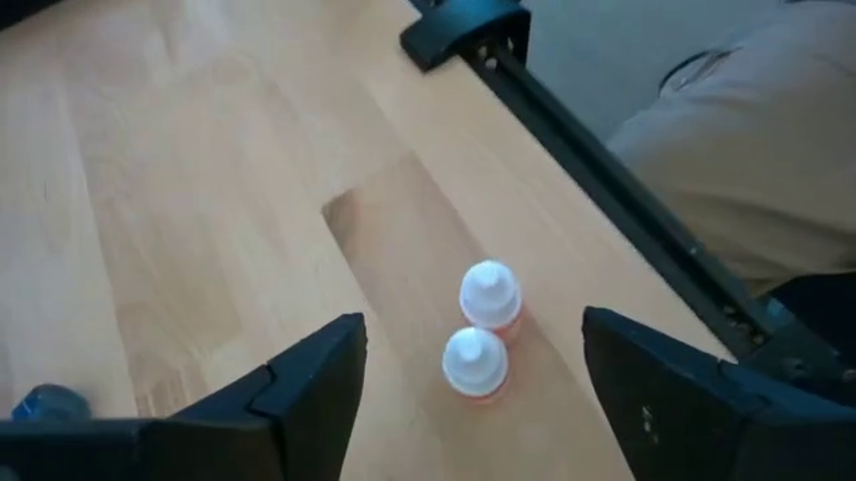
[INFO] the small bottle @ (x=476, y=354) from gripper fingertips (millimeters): 8
